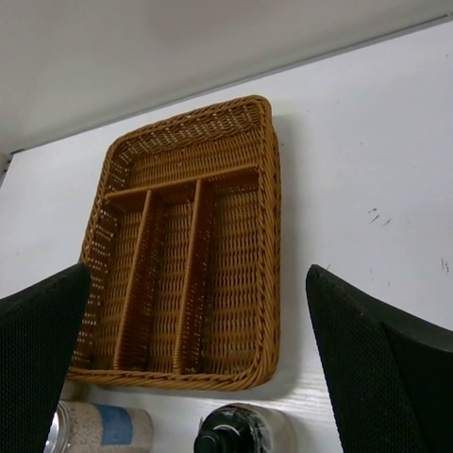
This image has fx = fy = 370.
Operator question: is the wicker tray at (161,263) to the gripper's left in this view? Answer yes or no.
yes
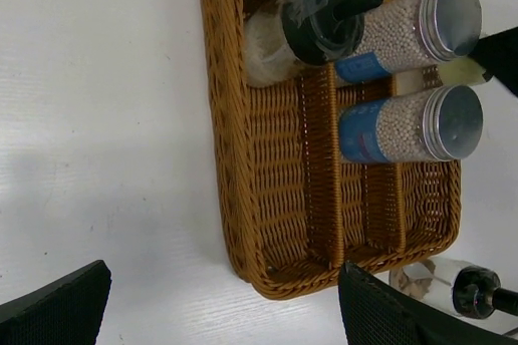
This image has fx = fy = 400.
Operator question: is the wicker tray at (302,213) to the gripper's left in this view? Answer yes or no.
no
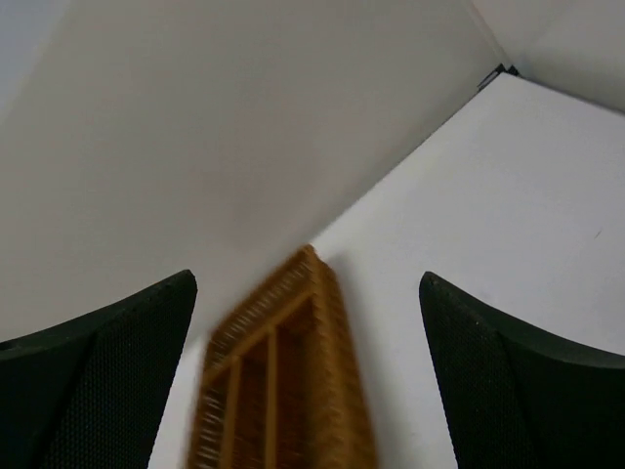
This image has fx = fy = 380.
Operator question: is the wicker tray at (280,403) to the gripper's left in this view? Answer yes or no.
yes
